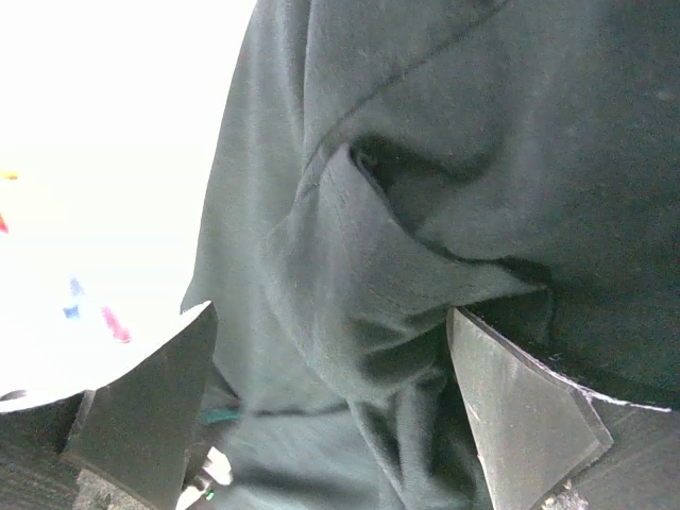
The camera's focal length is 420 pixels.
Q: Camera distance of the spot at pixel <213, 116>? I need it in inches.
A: 8.9
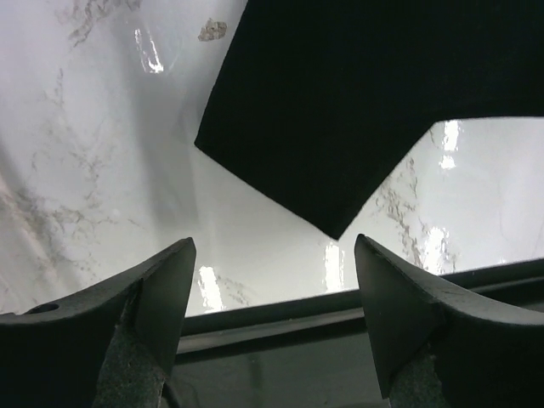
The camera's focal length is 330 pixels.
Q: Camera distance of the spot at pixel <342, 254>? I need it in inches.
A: 7.1
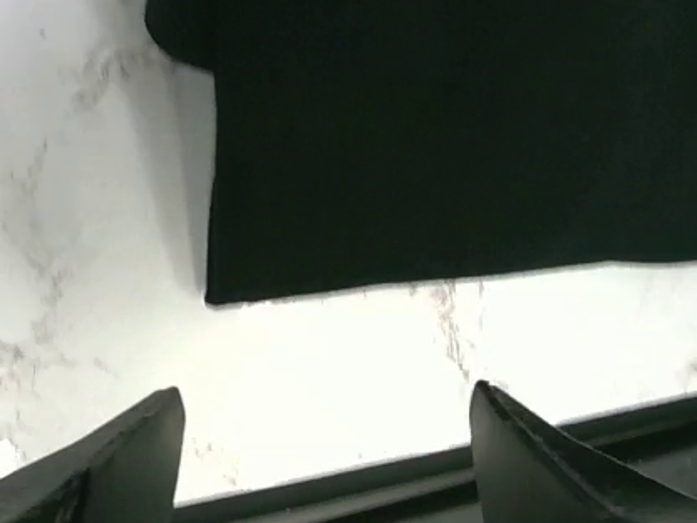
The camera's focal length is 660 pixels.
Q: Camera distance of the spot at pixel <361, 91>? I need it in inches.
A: 7.3
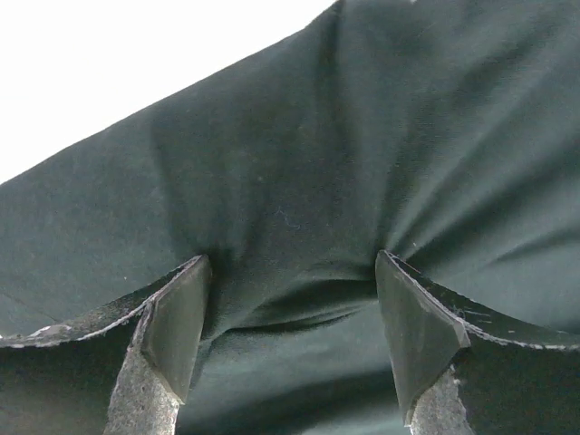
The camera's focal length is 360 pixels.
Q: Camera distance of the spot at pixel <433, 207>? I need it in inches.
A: 5.4
